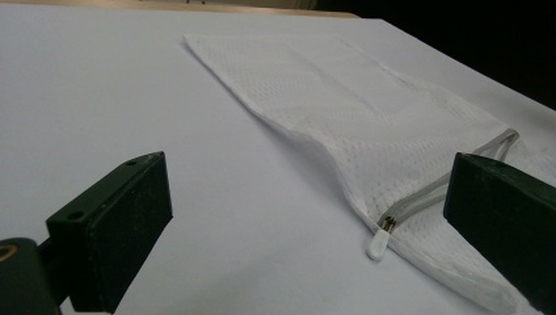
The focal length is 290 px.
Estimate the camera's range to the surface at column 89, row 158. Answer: Depth: 20 centimetres.
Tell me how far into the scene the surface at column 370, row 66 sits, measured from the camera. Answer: I'd estimate 43 centimetres.
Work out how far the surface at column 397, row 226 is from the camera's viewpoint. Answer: 21 centimetres, roughly.
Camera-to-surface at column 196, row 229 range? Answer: Estimated at 18 centimetres.
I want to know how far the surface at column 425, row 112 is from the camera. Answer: It's roughly 36 centimetres from the lens.
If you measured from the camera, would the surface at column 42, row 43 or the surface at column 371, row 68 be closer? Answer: It looks like the surface at column 42, row 43 is nearer.
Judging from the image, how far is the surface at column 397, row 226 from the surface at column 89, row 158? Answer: They're about 22 centimetres apart.
